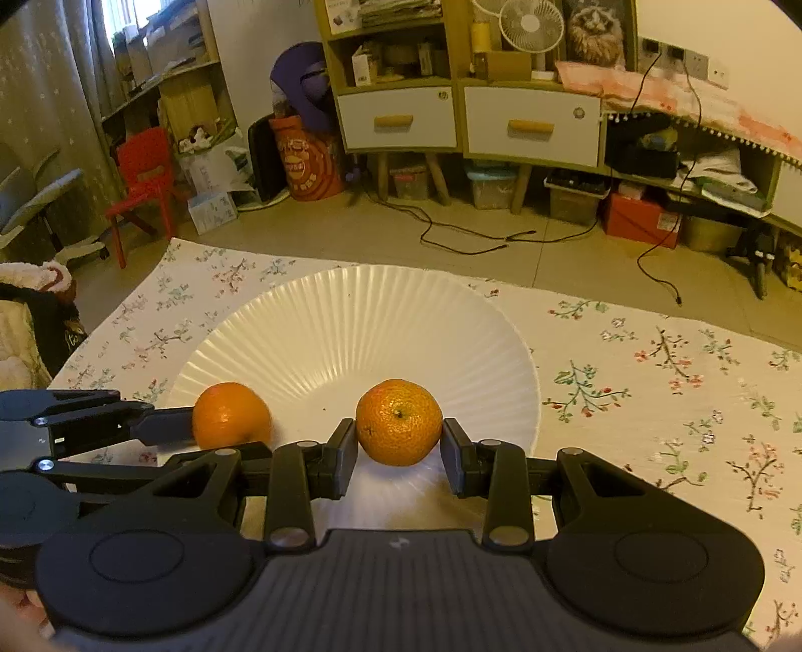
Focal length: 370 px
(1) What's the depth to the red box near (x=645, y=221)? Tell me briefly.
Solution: The depth is 82.7 cm.
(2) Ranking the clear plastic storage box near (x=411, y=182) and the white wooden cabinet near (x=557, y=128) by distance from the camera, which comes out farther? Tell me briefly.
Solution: That would be the clear plastic storage box.
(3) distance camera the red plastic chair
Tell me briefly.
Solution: About 121.7 cm.
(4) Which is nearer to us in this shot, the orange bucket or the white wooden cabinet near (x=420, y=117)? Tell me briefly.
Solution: The white wooden cabinet.
